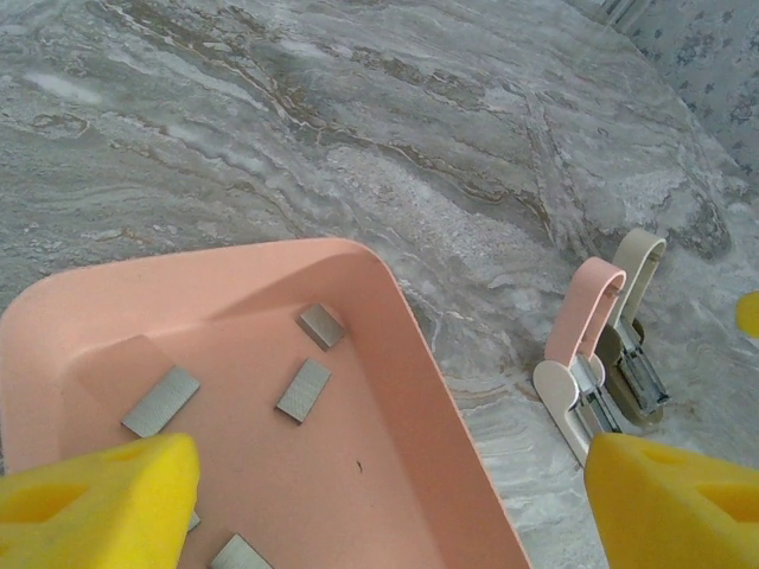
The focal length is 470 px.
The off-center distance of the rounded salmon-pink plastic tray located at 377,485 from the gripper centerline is 5 millimetres to the left.
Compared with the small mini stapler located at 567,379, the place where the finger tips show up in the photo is lower.
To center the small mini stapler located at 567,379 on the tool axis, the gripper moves 88 millimetres to the right and 71 millimetres down.
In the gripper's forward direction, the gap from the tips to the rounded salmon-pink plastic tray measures 66 millimetres.
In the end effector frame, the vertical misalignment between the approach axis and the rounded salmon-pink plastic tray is 83 millimetres down.
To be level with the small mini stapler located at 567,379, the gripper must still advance 121 millimetres.
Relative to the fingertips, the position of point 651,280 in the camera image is higher.
